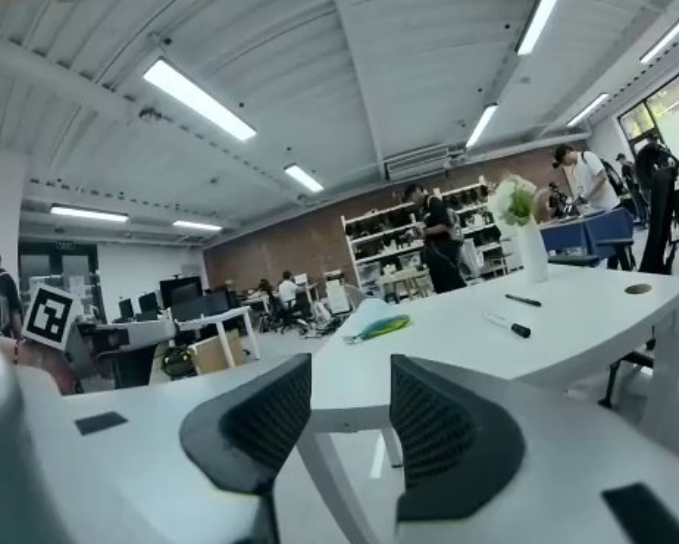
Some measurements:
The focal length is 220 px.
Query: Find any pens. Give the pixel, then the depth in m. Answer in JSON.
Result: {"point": [506, 324], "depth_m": 0.4}
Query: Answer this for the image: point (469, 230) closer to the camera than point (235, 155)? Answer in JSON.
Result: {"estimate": false}
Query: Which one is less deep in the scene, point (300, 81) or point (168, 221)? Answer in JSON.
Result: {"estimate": "point (300, 81)"}
